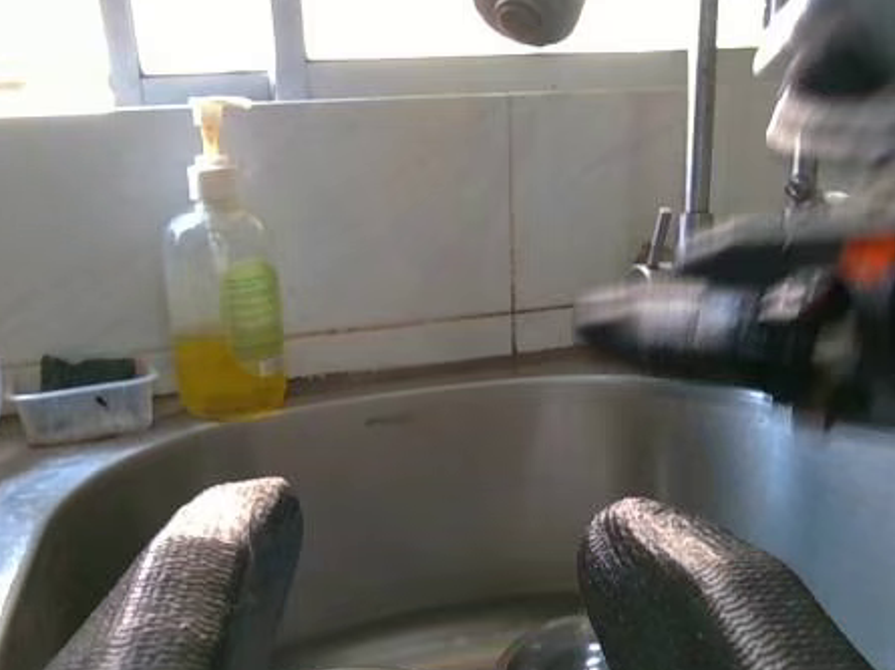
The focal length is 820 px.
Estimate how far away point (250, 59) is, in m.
0.60
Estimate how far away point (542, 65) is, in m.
0.64
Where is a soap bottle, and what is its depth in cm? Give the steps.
Location: (230, 298)
Opposite edges: (200, 102), (237, 415)
Size in pixels = √((237 - 200)² + (415 - 102)²) = 315 px
Actual size ≈ 18.6 cm
Depth = focal length · actual size / size in pixels = 820 · 18.6 / 315 = 48.4 cm
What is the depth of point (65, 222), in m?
0.51
